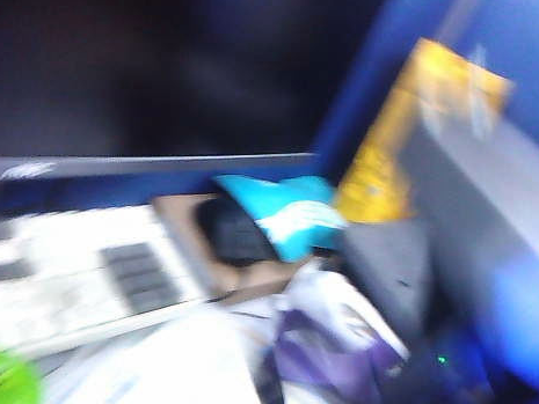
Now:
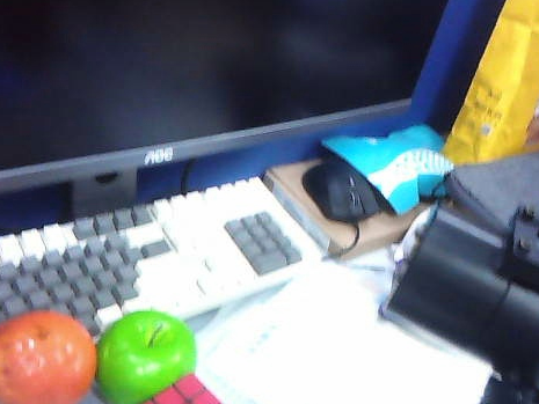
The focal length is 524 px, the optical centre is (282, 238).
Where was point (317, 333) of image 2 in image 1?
[185, 385]
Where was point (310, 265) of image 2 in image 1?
[190, 308]
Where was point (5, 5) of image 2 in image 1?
out of view
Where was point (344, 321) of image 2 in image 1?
[217, 372]
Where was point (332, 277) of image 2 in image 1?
[213, 323]
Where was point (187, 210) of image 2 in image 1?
[53, 233]
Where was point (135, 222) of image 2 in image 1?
out of view
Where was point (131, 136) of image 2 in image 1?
out of view
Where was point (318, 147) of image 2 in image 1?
[207, 182]
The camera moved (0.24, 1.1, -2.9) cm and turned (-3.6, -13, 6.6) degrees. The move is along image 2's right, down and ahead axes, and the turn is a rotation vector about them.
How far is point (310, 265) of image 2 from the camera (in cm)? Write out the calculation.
Same point in image 1: (190, 308)
Lens distortion: small
Corrected for the turn = (190, 308) rotated by (3.6, 13, -6.6) degrees = (316, 277)
Parallax in y = 277 - 265 = 12 px
Pixels from centre = 277 - 238 = 39 px
Depth = (focal length * move down - pixels from centre * move ahead) / parallax = (524 * 1.1 - 39 * (-2.9)) / 12 = (576.4 - (-113.1)) / 12 = 689.5 / 12 = 57.5 cm
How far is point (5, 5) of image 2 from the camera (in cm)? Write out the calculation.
Same point in image 1: out of view, so can't triangulate
Depth by eye ~ 28.5 cm
